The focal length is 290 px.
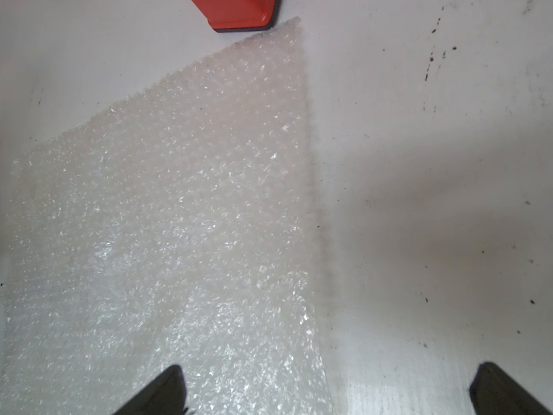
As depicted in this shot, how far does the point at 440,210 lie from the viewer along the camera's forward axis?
0.145m

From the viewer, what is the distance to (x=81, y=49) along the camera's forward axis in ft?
1.231

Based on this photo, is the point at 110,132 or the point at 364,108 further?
the point at 110,132

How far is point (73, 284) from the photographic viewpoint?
0.312 meters

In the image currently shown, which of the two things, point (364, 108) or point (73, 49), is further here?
point (73, 49)

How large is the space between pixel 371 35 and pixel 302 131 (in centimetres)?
7.1

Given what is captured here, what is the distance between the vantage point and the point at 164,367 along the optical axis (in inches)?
9.20

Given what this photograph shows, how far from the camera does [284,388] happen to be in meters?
0.177

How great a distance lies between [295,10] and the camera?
218mm

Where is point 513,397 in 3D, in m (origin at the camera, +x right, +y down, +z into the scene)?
(0.065, 0.048, 0.068)

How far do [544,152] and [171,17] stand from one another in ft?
1.029

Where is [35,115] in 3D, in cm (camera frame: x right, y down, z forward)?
(-28.3, -10.2, 40.9)

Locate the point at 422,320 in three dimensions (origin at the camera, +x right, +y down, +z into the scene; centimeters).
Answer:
(7.8, 5.6, 14.2)

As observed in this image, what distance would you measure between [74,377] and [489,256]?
0.349 metres

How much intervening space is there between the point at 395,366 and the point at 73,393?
11.39 inches

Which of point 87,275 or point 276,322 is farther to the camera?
point 87,275

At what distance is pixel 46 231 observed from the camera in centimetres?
35.3

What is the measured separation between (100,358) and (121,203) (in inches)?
4.97

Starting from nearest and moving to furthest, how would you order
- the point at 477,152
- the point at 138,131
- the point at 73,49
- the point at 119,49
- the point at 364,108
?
the point at 477,152
the point at 364,108
the point at 138,131
the point at 119,49
the point at 73,49

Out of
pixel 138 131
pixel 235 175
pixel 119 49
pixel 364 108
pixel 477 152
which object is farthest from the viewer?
pixel 119 49

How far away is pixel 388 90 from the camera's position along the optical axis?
0.559ft

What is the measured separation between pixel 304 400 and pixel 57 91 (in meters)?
0.414

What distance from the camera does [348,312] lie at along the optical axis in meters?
0.163
